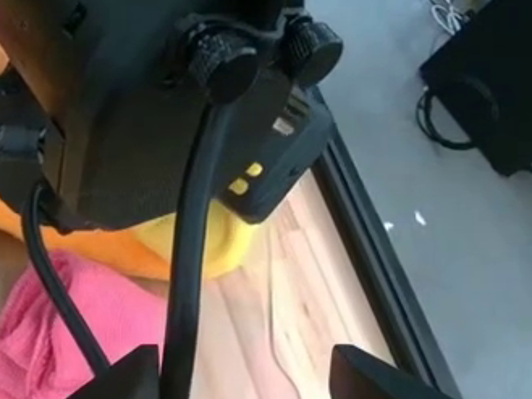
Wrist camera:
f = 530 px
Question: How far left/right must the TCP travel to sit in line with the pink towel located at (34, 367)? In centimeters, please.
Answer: left 9.6 centimeters

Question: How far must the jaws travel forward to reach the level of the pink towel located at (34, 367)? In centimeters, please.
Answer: approximately 13.0 centimeters

